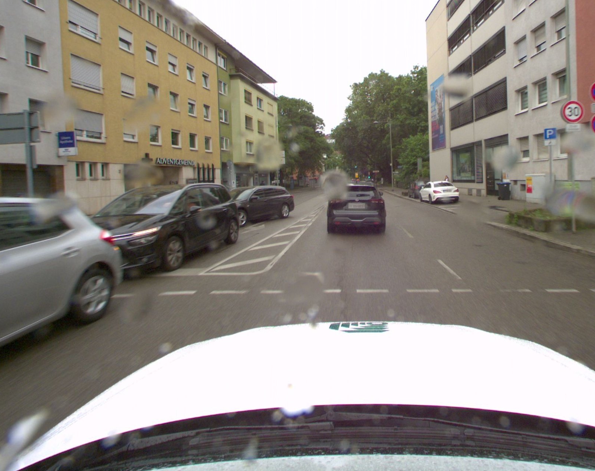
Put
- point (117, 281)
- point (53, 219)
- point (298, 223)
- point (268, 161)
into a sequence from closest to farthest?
point (53, 219) < point (117, 281) < point (298, 223) < point (268, 161)

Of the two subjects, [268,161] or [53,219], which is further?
[268,161]

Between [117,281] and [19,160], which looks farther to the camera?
[19,160]

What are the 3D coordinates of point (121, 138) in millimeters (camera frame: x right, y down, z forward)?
(-11053, -6290, 24575)

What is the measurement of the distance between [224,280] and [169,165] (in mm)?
24714

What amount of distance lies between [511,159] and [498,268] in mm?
16229

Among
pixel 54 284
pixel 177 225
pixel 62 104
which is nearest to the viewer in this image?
pixel 54 284

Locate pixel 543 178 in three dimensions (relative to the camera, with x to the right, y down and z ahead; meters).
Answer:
(12.08, -2.69, 15.74)

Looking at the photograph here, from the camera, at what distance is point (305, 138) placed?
2428 inches

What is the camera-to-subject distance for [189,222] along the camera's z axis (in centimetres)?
778

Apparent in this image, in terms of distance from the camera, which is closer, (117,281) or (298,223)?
(117,281)

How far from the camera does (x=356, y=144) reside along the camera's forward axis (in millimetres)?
69024

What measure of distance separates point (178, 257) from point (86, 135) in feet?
62.9

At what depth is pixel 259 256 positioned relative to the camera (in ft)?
28.6

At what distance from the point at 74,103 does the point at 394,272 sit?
70.2 feet

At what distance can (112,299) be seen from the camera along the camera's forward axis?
5035 mm

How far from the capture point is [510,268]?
664 cm

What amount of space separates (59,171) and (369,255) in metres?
18.8

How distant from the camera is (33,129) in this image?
15496 mm

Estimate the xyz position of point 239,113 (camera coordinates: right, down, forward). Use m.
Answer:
(-5.95, -12.93, 38.56)

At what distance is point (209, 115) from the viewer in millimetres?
34617

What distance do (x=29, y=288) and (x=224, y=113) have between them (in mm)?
36556

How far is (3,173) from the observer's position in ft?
60.6
